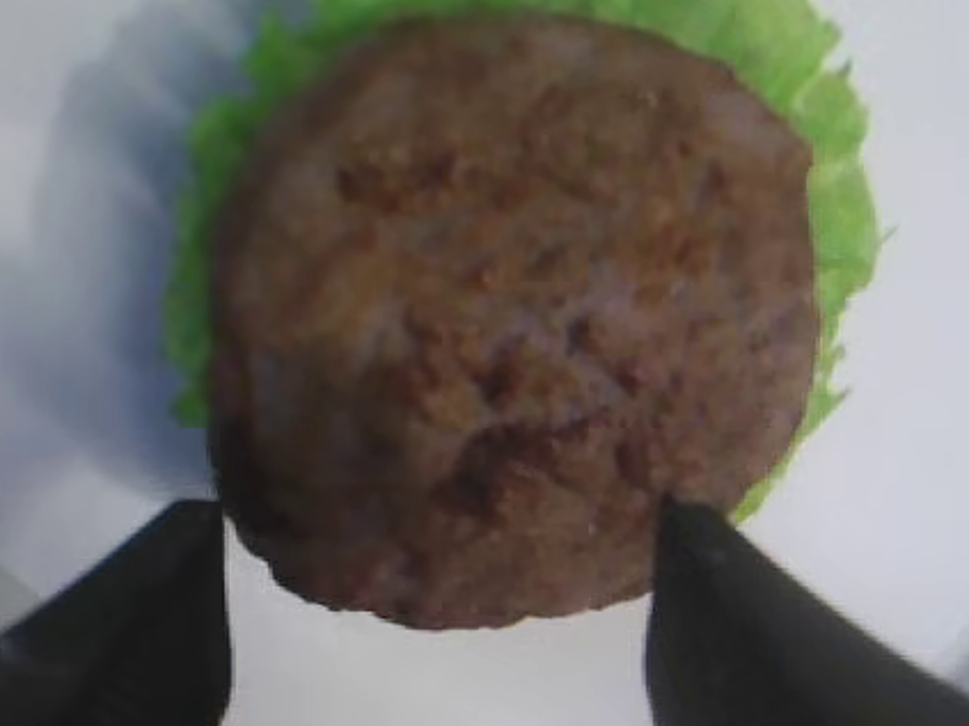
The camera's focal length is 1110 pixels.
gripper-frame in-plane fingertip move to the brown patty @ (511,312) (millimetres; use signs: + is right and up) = [9, 20]
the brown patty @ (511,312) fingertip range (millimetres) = 40
